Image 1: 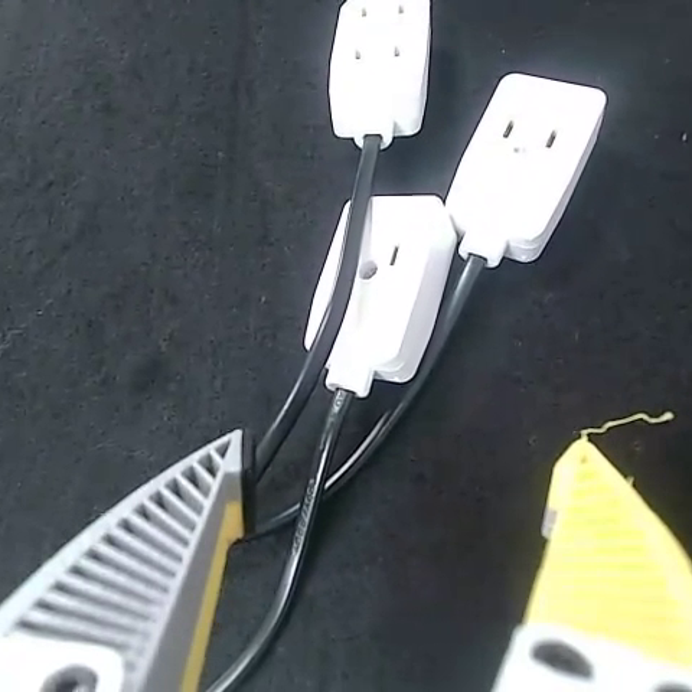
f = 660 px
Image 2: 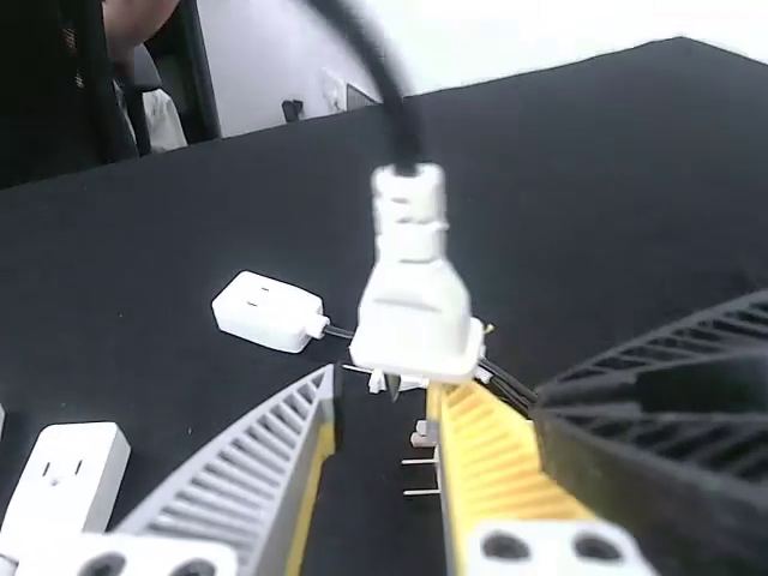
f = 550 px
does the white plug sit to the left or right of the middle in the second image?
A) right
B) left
B) left
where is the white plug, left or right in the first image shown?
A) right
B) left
A) right
